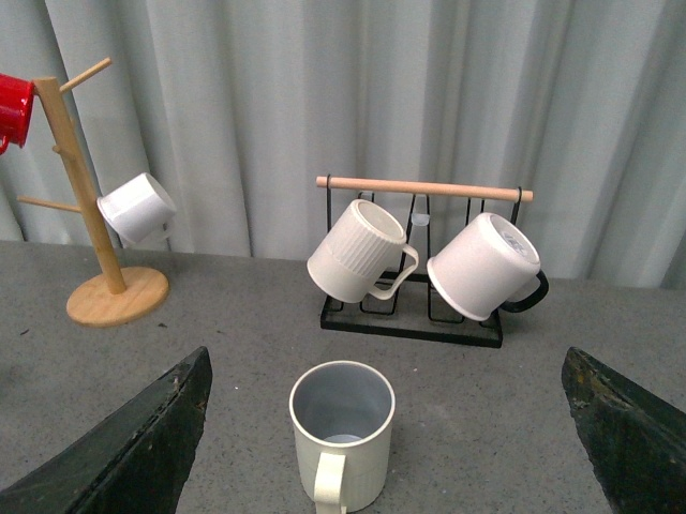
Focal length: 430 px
Locate any cup with one point.
<340, 433>

Depth to the spot at <636, 157>, please. Answer in inches. Answer in a sentence.
The camera is 23.3 inches from the spot at <636, 157>.

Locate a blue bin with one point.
I can't spot any blue bin.

